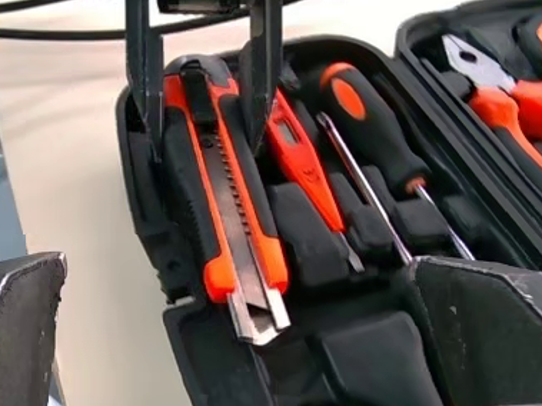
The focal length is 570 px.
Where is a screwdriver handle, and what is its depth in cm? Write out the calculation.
Pixel: (362, 115)
Edge pixels: (347, 145), (394, 114)
Apparent span = sqrt((394 - 347)^2 + (145 - 114)^2) = 56 px
Actual span ≈ 2.5 cm
Depth = focal length * actual span / apparent span = 570 * 2.5 / 56 = 25.4 cm
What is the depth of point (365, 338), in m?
0.198
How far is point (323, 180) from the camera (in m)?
0.242
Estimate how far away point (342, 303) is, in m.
0.219
